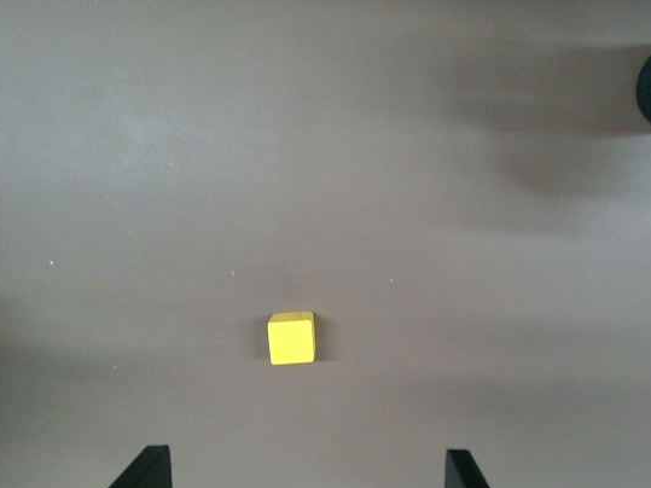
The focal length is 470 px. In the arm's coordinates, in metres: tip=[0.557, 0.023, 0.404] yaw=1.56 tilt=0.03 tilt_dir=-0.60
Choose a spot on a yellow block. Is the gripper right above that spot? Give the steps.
Yellow block: pixel (290, 330)
Spot straight below the gripper: (336, 292)
Offset right in the picture ≈ -0.052 m
Offset up in the picture ≈ -0.036 m
Picture right, in the arm's axes = (cos(yaw), sin(yaw)) = (cos(1.56), sin(1.56)) = (0.011, 1.000)
Picture up, in the arm's axes = (-sin(yaw), cos(yaw)) = (-1.000, 0.011)
Move = offset right · picture right + offset up · picture up = -0.052 · (0.011, 1.000) + (-0.036) · (-1.000, 0.011) = (0.035, -0.052) m
Target = tip + move = (0.557, 0.023) + (0.035, -0.052) = (0.592, -0.029) m
Distance to move = √(0.035² + (-0.052)²) = 0.063 m
Lined up (within 0.02 m)? 0.063 ≥ 0.02, so no
